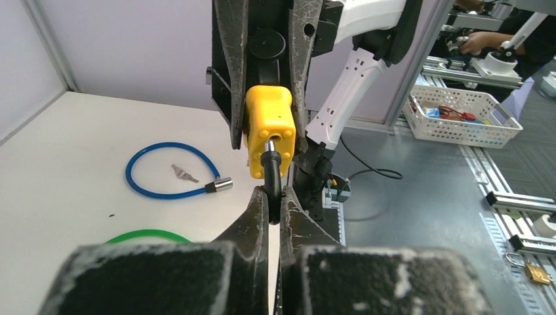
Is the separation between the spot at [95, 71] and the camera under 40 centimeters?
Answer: No.
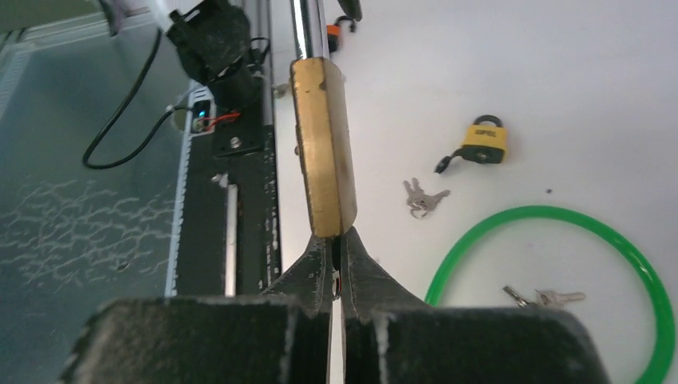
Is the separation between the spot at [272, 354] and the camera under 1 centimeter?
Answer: No.
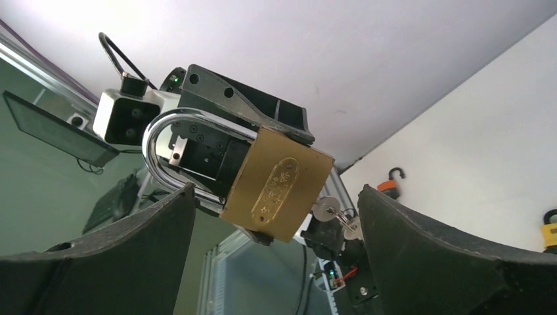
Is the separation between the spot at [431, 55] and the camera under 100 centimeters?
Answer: Yes.
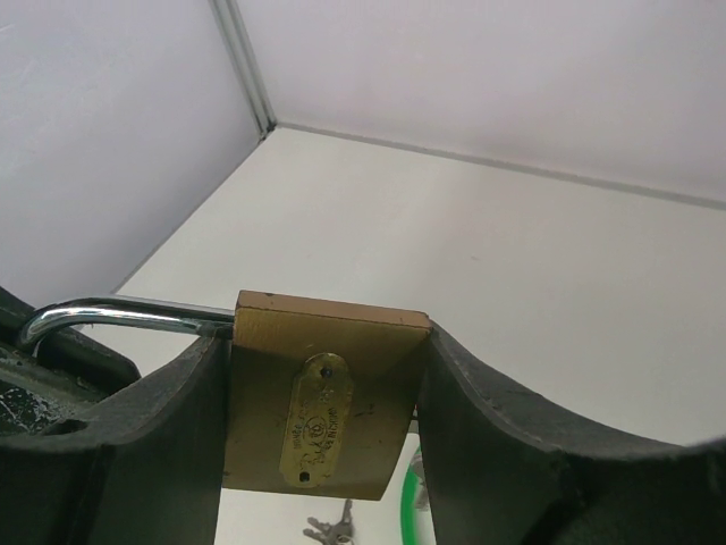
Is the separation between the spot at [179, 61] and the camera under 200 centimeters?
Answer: Yes.
